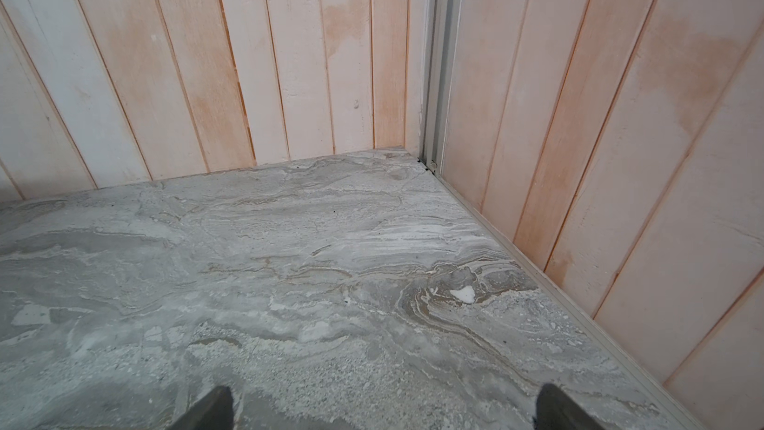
Relative to my fingers, the marble at (313, 284) is on my left.
The remaining forward travel before the fingers are even with the marble at (313, 284) is 6.6 inches.
